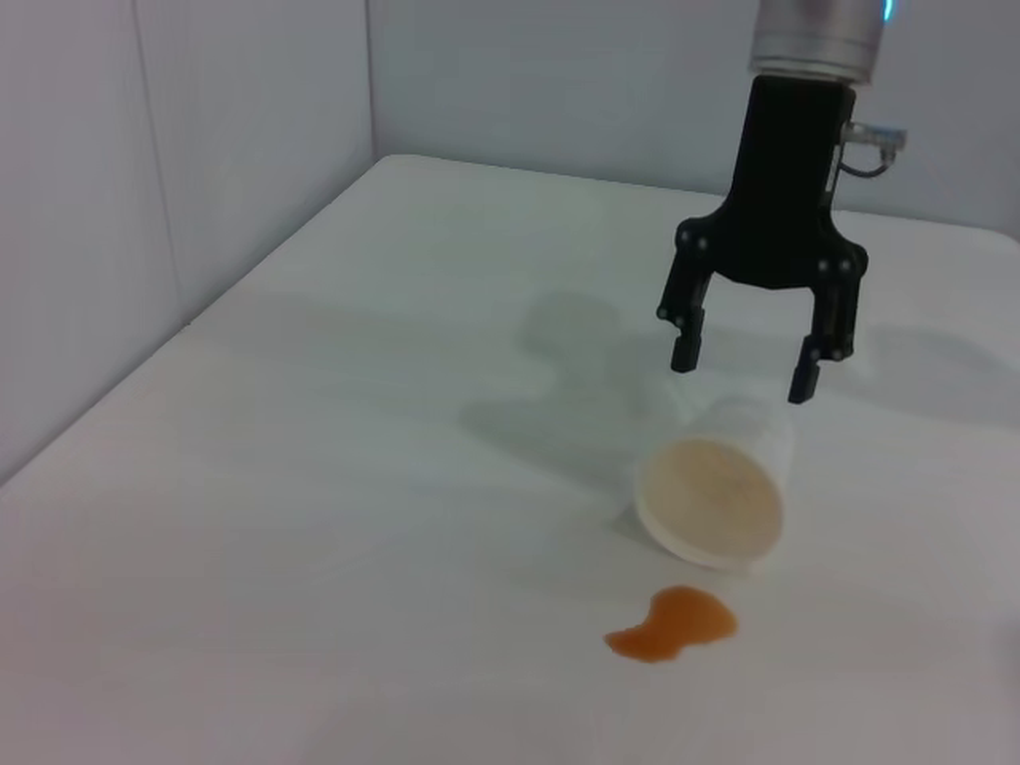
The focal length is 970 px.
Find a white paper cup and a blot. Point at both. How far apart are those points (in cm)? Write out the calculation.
White paper cup: pixel (710, 486), depth ≈ 49.0 cm
Blot: pixel (686, 617), depth ≈ 44.6 cm
Gap in the image plane ≈ 5.9 cm
Depth gap = 49.0 − 44.6 = 4.4 cm
Straight-line distance = √(gap in the image plane² + depth gap²) = √(5.9² + 4.4²) = 7.4 cm
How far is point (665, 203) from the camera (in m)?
0.86
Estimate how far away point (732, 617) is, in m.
0.45
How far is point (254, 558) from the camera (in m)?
0.46
